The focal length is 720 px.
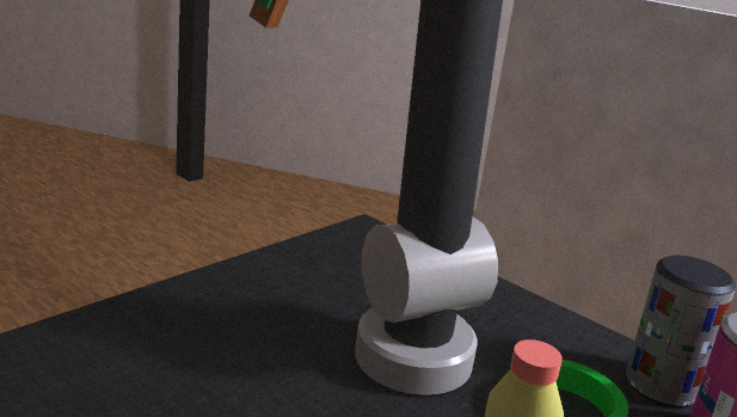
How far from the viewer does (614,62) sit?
39.19 inches

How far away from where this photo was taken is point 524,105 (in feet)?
3.629

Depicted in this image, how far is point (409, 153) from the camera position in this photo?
577 mm

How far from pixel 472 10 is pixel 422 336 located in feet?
0.893

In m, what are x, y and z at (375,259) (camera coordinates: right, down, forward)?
(0.006, 0.044, 0.614)

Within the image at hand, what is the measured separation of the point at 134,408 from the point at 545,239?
74.0 cm

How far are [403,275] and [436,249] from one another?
0.035m

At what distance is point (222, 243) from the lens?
8.287 feet

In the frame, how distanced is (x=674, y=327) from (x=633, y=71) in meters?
0.483

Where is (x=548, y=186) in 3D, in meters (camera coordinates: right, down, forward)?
(0.280, -0.033, 1.109)

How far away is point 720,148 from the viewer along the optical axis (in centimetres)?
92.5

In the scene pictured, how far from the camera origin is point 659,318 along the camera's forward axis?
0.619 metres

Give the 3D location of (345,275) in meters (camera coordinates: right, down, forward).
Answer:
(-0.025, 0.074, 0.798)

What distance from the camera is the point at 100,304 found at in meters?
0.692

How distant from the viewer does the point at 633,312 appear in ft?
3.477

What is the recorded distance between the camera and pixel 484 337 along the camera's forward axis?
71.1 cm
